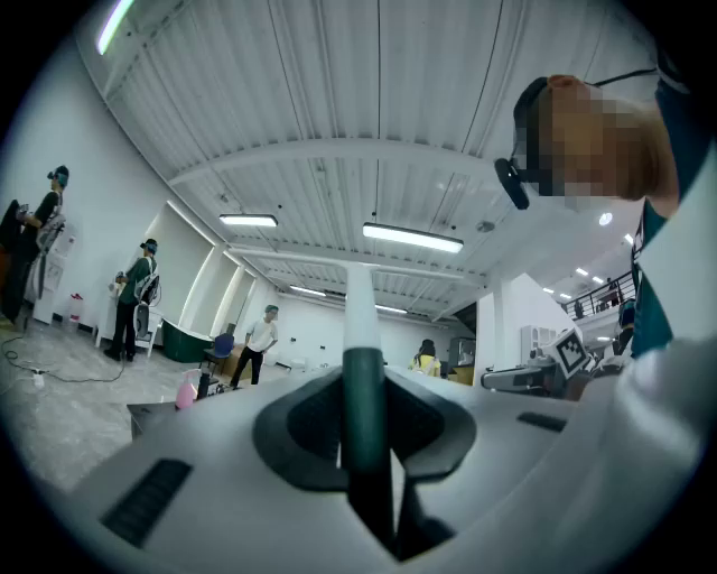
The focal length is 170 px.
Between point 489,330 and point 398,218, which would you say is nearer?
point 398,218

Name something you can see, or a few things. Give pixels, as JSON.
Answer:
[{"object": "handle", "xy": [362, 335]}]

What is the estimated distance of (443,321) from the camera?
514.3cm

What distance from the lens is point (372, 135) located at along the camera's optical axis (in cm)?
116.1

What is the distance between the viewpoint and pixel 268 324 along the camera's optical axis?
8.824 feet

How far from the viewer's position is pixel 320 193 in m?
1.886

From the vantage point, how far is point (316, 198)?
200.0cm

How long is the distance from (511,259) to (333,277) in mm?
3838

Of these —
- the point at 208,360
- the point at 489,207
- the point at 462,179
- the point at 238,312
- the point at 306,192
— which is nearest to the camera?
the point at 462,179

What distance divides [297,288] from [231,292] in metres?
1.887

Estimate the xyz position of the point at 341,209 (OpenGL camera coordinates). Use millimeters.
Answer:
(-227, 1018, -2103)

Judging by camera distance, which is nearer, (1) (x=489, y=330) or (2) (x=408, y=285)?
(1) (x=489, y=330)

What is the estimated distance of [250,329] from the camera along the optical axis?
2.586m

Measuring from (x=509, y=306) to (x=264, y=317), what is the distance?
3.927 m

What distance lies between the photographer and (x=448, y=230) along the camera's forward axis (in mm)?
2011

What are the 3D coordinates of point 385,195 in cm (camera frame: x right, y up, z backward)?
(30.9, 102.7, -176.6)

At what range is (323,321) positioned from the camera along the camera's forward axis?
17.782 feet

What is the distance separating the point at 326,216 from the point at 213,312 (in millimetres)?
3856
